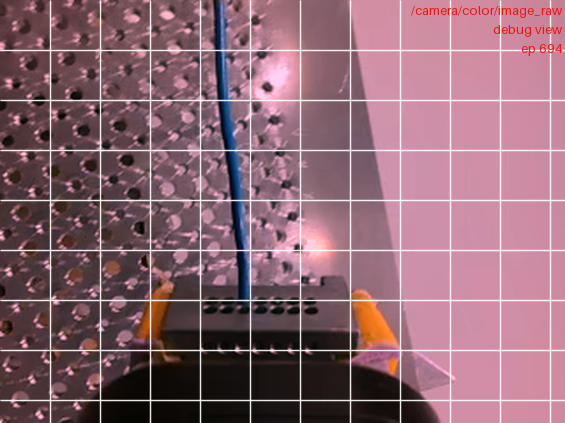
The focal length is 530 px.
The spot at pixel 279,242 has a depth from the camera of 324 millimetres.
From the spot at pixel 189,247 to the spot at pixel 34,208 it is 88 millimetres.
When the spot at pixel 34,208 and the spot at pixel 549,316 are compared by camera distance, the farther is the spot at pixel 549,316.
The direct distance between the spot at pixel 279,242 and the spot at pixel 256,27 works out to 131 millimetres.
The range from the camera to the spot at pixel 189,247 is 309 millimetres.
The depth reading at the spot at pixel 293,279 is 326 millimetres.
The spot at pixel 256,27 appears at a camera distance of 326 millimetres.
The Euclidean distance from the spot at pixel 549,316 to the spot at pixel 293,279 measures 194 millimetres.
